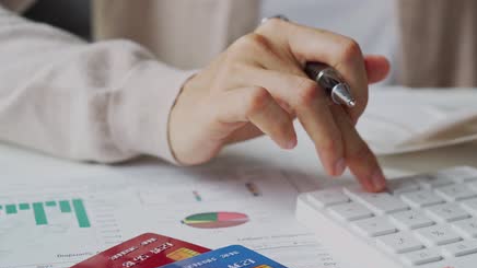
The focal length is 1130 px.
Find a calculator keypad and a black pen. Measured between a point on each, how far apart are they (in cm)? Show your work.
Calculator keypad: at (448, 221), depth ≈ 57.6 cm
Black pen: at (330, 83), depth ≈ 62.3 cm
Difference across the image ≈ 9.5 cm
Depth difference = 62.3 − 57.6 = 4.7 cm
Distance = √(difference across the image² + depth difference²) = √(9.5² + 4.7²) = 10.6 cm
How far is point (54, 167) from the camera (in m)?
0.671
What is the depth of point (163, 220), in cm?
59.8
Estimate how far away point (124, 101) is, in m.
0.685
